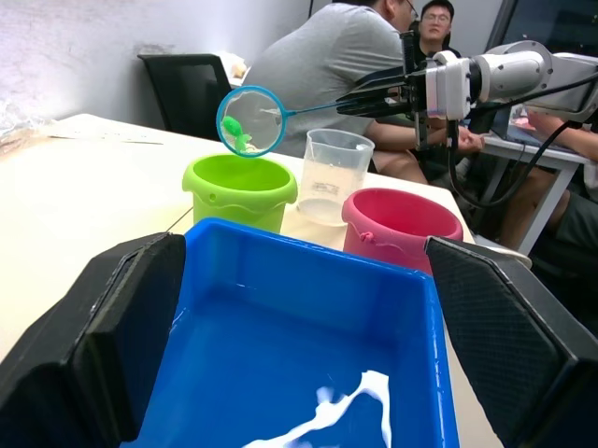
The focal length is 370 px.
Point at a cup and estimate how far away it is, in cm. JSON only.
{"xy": [337, 154], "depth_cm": 48.2}
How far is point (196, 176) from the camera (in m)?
0.350
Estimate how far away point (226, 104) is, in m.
0.394
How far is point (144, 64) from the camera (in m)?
1.070
